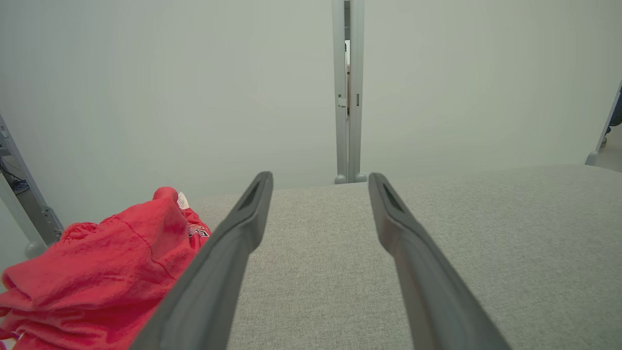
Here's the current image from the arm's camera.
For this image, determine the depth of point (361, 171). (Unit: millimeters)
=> About 812 millimeters.
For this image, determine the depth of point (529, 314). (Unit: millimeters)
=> About 211 millimeters.
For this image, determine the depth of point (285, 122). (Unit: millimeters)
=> About 724 millimeters.
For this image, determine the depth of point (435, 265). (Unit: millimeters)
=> About 66 millimeters.
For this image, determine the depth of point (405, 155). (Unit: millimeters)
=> About 800 millimeters.
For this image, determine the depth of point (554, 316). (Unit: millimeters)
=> About 206 millimeters.
